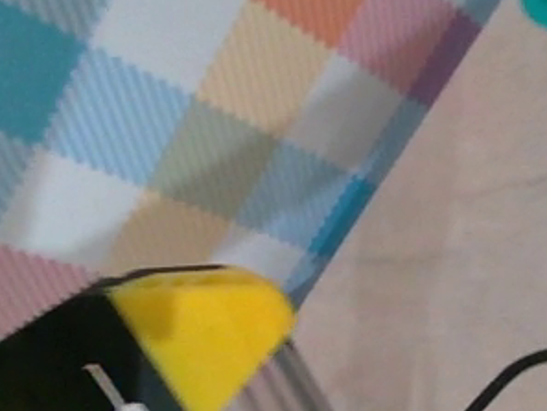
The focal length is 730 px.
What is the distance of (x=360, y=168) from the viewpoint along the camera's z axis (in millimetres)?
689

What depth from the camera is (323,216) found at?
2.296 ft

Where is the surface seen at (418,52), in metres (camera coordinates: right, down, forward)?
(0.131, -0.136, 0.654)

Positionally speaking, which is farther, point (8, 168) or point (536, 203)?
point (8, 168)

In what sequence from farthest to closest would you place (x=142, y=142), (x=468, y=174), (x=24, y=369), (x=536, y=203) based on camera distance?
(x=142, y=142)
(x=468, y=174)
(x=536, y=203)
(x=24, y=369)

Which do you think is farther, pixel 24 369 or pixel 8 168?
pixel 8 168

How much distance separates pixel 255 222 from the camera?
675mm

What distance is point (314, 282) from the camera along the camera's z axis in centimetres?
72.0

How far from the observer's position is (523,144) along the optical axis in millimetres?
512

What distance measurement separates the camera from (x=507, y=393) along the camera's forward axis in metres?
0.448

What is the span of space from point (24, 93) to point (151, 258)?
6.83 inches

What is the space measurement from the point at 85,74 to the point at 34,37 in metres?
0.041

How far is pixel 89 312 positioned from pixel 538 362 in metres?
0.301

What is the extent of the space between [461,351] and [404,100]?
0.878ft

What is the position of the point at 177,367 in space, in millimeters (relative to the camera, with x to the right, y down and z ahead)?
(-32, 55, 246)

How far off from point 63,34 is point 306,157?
22.2 centimetres

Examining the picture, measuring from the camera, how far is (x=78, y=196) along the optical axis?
60.7cm

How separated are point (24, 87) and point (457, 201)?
0.325m

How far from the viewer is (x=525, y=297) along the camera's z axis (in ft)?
1.518

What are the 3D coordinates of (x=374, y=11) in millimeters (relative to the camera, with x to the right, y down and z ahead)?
(86, -161, 622)

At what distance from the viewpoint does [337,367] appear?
595mm

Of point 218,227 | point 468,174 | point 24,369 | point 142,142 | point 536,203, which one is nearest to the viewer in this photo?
point 24,369
